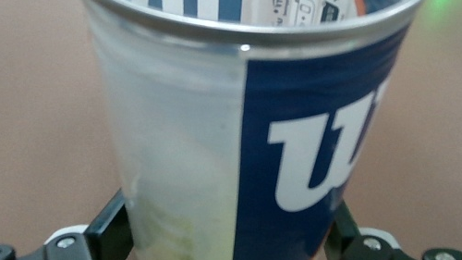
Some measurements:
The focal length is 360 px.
The gripper-frame vertical offset from the gripper line to the can at x=249, y=129 comes out to 2 inches up.
